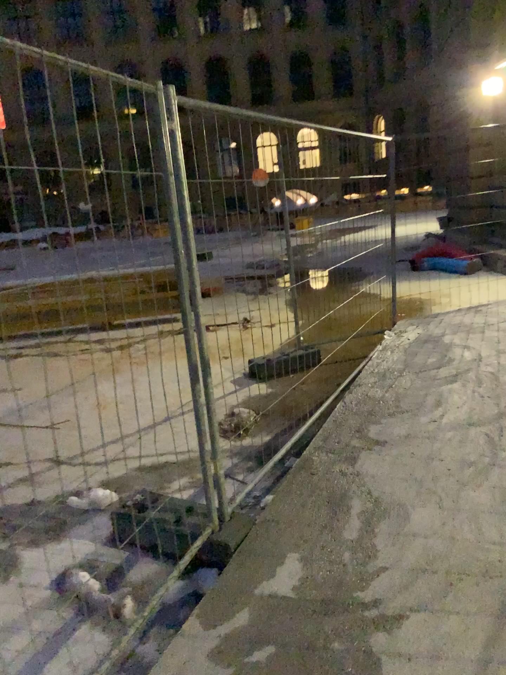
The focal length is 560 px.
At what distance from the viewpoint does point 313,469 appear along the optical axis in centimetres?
294

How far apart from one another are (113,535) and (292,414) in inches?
47.5

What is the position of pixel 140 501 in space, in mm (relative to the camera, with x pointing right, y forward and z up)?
(-553, 2762, -842)

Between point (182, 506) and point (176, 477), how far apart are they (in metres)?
0.60

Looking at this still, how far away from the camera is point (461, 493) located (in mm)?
2545

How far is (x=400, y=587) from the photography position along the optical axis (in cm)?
204

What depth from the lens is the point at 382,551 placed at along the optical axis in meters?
2.25

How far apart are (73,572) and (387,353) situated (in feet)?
9.94

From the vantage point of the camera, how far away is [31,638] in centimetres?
206

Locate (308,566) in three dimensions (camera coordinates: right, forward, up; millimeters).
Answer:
(222, 2205, -931)

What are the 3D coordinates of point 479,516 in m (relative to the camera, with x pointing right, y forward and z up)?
(0.96, 2.36, -0.79)

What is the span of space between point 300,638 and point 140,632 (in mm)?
574

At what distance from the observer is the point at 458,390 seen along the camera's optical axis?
3.65 m

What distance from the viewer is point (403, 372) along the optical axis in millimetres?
4133

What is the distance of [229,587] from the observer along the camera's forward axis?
2158 millimetres

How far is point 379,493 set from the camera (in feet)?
8.67
